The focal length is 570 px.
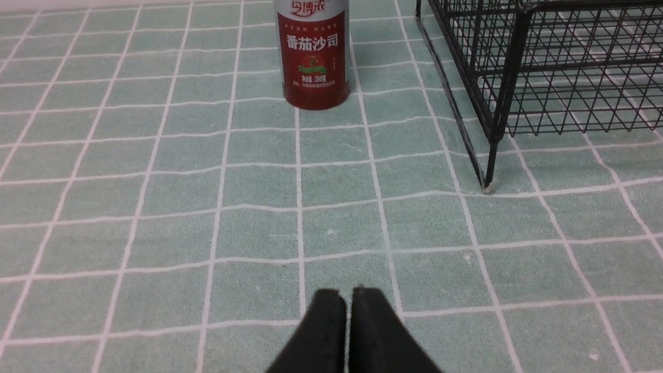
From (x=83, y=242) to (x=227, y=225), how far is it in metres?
0.079

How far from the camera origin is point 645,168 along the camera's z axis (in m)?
0.351

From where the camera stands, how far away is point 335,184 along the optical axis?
1.145 ft

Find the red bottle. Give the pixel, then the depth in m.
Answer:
(310, 44), 0.376 m

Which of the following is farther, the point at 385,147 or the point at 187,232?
the point at 385,147

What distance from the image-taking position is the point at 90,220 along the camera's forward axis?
1.087ft

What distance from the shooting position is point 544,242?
30.9 centimetres

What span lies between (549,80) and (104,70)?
0.347m

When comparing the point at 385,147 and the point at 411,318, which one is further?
the point at 385,147

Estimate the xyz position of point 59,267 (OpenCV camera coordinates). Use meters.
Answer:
(-0.145, 0.043, 0.306)

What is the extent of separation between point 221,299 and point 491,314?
0.134 m

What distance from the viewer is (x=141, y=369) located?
0.847 ft

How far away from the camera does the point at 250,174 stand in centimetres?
35.6

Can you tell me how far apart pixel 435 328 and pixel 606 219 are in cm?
12.7

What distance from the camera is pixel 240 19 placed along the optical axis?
1.698 ft

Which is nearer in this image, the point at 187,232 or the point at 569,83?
the point at 187,232

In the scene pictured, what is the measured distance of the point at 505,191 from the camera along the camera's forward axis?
339 mm

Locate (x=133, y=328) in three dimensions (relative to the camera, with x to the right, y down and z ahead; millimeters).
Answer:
(-95, 69, 275)
